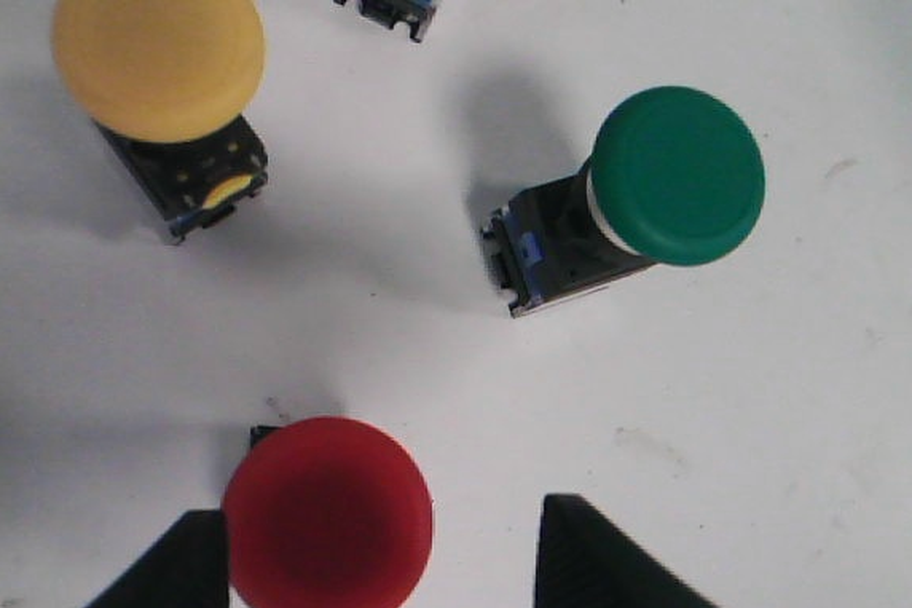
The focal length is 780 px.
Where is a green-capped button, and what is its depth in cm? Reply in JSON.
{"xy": [678, 168], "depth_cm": 16.8}
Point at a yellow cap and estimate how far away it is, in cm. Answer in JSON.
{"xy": [160, 71], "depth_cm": 15.0}
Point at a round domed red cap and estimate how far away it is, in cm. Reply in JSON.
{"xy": [327, 503], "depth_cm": 15.3}
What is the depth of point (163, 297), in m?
0.223
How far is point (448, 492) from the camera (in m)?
0.231
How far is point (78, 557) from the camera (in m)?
0.212
